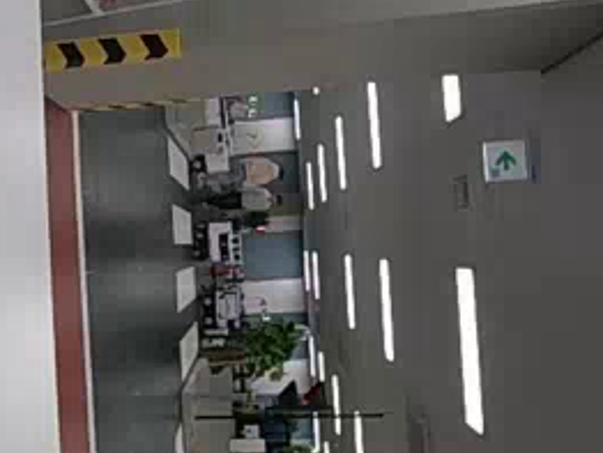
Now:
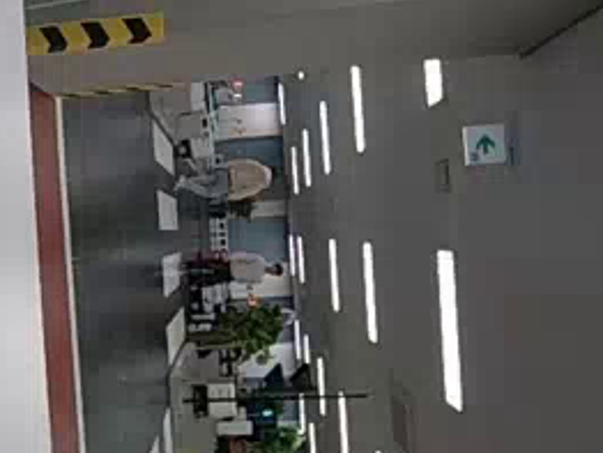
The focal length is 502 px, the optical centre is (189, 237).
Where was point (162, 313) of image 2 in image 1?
[175, 328]
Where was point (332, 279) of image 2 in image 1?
[348, 296]
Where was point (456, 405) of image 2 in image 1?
[477, 428]
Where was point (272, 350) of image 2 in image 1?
[286, 367]
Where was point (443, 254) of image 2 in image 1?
[462, 272]
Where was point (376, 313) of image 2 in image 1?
[393, 331]
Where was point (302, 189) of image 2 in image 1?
[317, 205]
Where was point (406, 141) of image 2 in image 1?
[423, 157]
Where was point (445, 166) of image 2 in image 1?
[463, 183]
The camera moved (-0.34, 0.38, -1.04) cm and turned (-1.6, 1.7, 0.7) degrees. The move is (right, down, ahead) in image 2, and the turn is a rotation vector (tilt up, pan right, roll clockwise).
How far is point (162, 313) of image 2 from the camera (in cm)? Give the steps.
In image 1: (175, 328)
Lens distortion: small
Corrected for the turn = (175, 328) rotated by (1.6, -1.7, -0.7) degrees = (161, 314)
Parallax in x = 161 - 162 = -1 px, too small to triangulate
Depth by eye ~ 659.6 cm
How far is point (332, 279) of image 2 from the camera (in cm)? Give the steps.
In image 1: (348, 296)
Lens distortion: small
Corrected for the turn = (348, 296) rotated by (1.6, -1.7, -0.7) degrees = (332, 280)
Parallax in y = 280 - 279 = 1 px, too small to triangulate
Depth by eye ~ 757.3 cm
